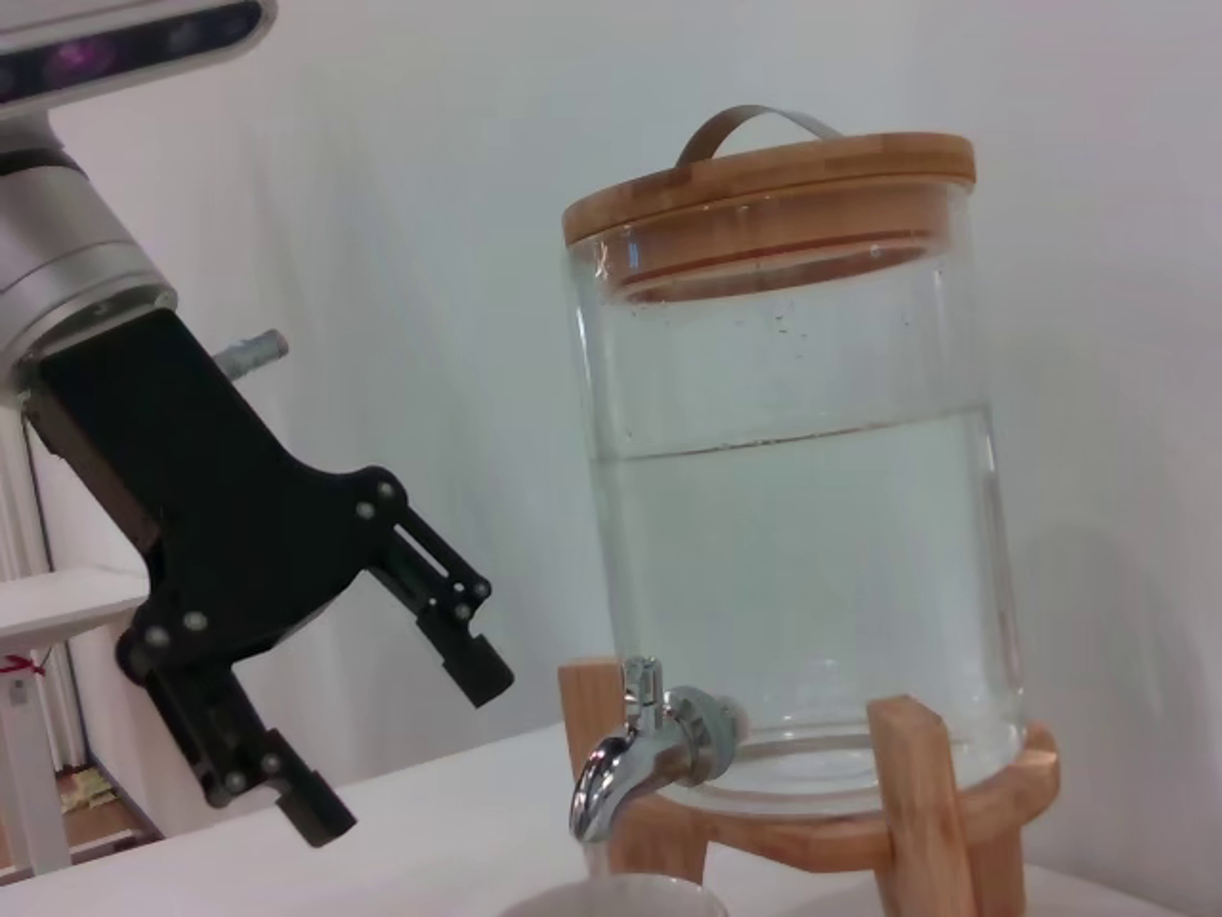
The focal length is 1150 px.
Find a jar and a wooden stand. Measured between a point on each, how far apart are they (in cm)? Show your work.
Jar: pixel (787, 400), depth ≈ 38.8 cm
Wooden stand: pixel (940, 849), depth ≈ 35.6 cm
Difference in the image plane ≈ 14.5 cm
Depth difference = 38.8 - 35.6 = 3.2 cm
Total distance = √(difference in the image plane² + depth difference²) = √(14.5² + 3.2²) = 14.8 cm
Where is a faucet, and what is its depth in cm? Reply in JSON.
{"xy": [680, 736], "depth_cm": 39.6}
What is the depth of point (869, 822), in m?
0.383
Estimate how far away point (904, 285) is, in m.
0.392
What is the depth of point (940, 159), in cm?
39.2
